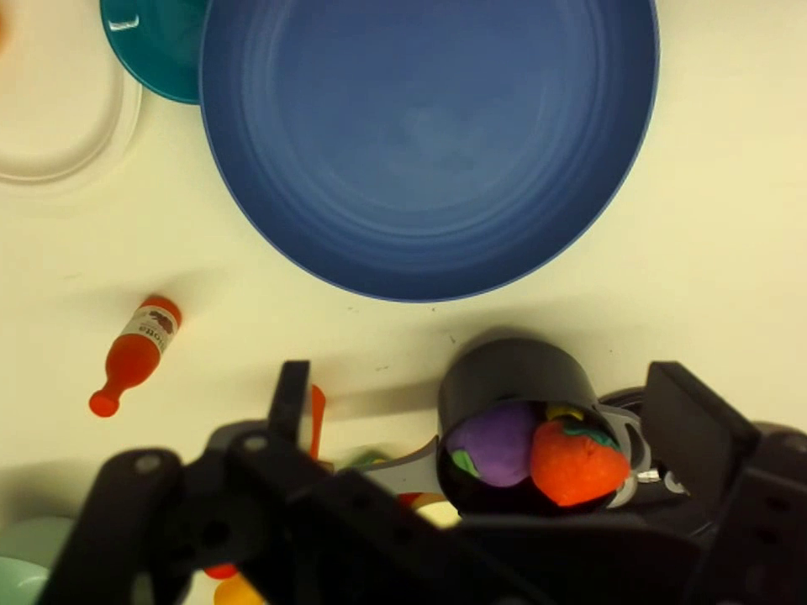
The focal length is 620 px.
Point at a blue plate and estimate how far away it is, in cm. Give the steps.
Pixel: (427, 151)
Edge pixels: (211, 151), (638, 151)
Size in the image = 638 − 211 = 427 px
True size ≈ 24.6 cm
Depth = focal length × true size ÷ size in the image = 620 × 24.6 ÷ 427 = 35.7 cm
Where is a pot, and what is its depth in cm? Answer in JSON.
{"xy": [516, 369], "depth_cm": 39.3}
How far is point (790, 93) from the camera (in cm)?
35.6
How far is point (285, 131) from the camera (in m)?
0.386
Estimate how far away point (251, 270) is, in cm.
43.8
